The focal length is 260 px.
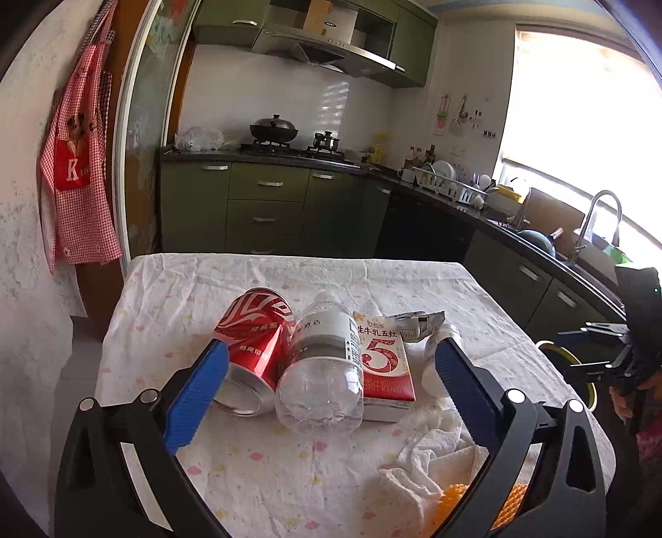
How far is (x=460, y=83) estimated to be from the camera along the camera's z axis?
1.32 metres

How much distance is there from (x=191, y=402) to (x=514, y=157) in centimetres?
184.0

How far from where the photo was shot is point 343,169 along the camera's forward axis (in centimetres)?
151.7

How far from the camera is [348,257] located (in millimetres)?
1870

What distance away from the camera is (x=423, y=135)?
1681 mm

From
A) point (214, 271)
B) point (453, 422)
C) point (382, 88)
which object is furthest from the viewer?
point (382, 88)

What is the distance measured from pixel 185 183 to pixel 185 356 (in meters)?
1.28

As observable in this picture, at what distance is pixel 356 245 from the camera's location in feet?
5.81

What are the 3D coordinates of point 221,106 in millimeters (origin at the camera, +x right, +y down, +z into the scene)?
(-759, -1184, 1407)

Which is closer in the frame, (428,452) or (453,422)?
(428,452)

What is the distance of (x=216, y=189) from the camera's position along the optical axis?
4.141ft

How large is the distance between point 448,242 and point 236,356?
1.13 meters

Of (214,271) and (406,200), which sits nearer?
(214,271)

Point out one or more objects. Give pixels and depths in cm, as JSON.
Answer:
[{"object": "bench", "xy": [174, 315], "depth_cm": 24.9}, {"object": "carton", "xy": [384, 364], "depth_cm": 21.3}]

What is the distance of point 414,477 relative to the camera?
133 millimetres

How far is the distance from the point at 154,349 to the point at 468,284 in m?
0.54

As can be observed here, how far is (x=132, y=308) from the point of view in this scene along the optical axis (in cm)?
23.2

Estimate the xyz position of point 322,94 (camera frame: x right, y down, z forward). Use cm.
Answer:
(-4.8, -141.5, 165.7)
